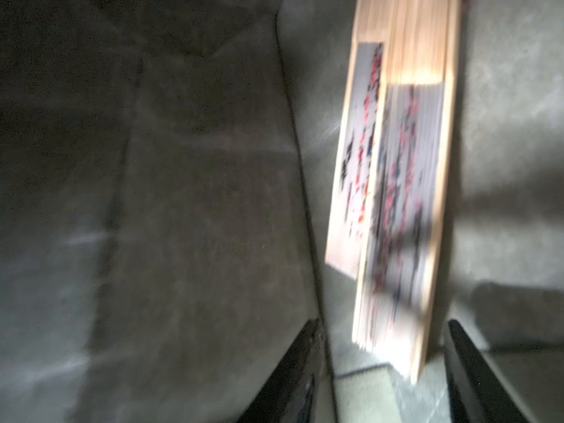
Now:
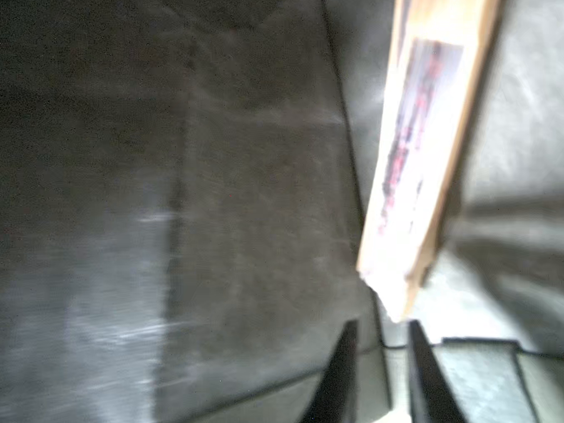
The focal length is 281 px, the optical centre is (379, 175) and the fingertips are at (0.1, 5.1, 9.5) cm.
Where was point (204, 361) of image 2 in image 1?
[135, 402]
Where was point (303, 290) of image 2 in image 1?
[251, 319]
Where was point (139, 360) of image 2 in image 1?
[51, 406]
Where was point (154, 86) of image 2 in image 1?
[93, 101]
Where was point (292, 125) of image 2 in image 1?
[242, 152]
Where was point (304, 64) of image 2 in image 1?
[256, 95]
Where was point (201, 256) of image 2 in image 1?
[137, 282]
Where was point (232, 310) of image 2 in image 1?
[171, 341]
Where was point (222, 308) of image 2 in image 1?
[159, 339]
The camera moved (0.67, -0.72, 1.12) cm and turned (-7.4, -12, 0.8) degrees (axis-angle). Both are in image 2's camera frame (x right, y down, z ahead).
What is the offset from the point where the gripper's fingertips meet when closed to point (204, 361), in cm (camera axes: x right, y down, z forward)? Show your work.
In image 1: (135, 402)
Lens distortion: small
With the camera's turn undone = (135, 402) rotated by (7.4, 12, -0.8) degrees = (240, 326)
Shift in x = 240 - 204 = 36 px
Pixels from centre = 240 - 379 = -139 px
Depth = (focal length * move right - pixels from centre * move ahead) / shift = (281 * 0.67 - (-139) * 1.12) / 36 = (188.27 - (-155.68)) / 36 = 343.95 / 36 = 9.6 cm
Right of the camera ~ -6.0 cm
Down from the camera ~ 5.9 cm
From the fingertips = (right, down, depth) - fingertips = (-6.0, 5.9, 9.6) - (0.1, 5.1, 9.5) = (-6.1, 0.8, 0.1) cm
If I closed now, would that point be between the fingertips? no
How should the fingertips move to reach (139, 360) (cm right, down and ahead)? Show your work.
In image 1: (51, 406)
Lens distortion: small
With the camera's turn undone = (51, 406) rotated by (7.4, 12, -0.8) degrees = (184, 321)
Shift in x = 184 - 139 = 45 px
Pixels from centre = 184 - 379 = -195 px
Depth = (focal length * move right - pixels from centre * move ahead) / shift = (281 * 0.67 - (-195) * 1.12) / 45 = (188.27 - (-218.4)) / 45 = 406.67 / 45 = 9.0 cm
Right of the camera ~ -7.8 cm
Down from the camera ~ 5.6 cm
From the fingertips = (right, down, depth) - fingertips = (-7.8, 5.6, 9.0) - (0.1, 5.1, 9.5) = (-7.9, 0.5, -0.5) cm
If I closed now, would that point be between the fingertips? no
